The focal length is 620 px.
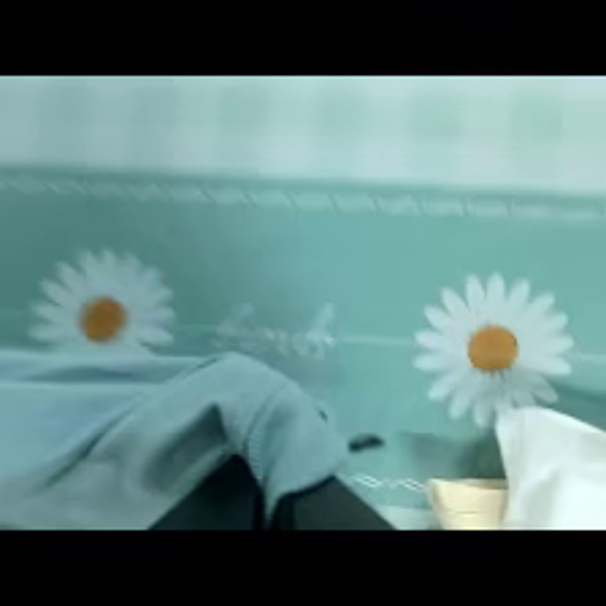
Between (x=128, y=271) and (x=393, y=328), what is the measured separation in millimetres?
226

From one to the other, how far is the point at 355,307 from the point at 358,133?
149 mm

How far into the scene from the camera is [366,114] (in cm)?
52.5

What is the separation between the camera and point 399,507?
1.599ft

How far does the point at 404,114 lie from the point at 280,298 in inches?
7.38

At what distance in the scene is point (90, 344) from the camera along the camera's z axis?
1.711 ft

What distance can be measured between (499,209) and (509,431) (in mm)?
179

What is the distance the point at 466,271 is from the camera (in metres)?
0.50

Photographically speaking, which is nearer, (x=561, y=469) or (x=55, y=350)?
(x=561, y=469)

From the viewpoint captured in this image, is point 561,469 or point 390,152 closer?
point 561,469

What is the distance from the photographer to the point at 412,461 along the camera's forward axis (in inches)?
19.16

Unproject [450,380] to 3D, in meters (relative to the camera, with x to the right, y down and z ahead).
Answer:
(0.147, 0.033, 0.487)

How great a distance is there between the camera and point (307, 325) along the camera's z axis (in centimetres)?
50.4

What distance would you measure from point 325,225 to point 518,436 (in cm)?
22.0

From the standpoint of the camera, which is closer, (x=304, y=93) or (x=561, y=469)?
(x=561, y=469)

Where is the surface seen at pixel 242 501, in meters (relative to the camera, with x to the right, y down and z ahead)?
(-0.005, 0.039, 0.147)

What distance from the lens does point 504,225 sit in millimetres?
498

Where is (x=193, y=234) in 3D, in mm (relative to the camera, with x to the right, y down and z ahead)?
(-59, -88, 525)

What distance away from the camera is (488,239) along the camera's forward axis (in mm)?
497

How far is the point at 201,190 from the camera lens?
530mm

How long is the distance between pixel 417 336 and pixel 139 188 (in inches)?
10.50
